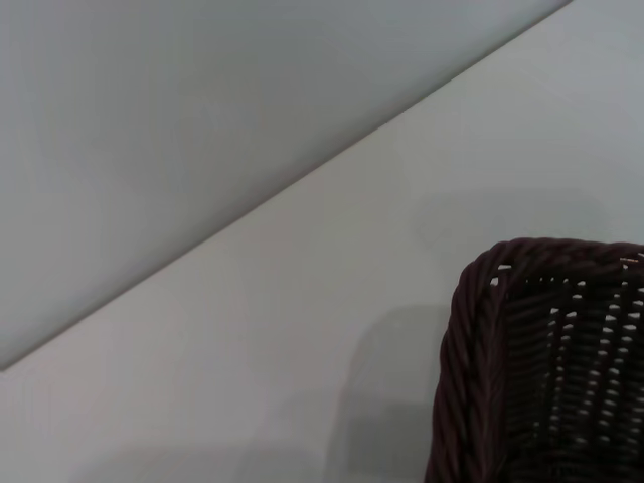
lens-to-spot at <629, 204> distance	33.9 cm
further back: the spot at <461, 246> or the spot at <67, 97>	the spot at <461, 246>
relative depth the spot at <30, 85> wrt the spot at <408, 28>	-12.2 cm
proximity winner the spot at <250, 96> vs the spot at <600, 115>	the spot at <250, 96>
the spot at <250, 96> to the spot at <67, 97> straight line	9.4 cm
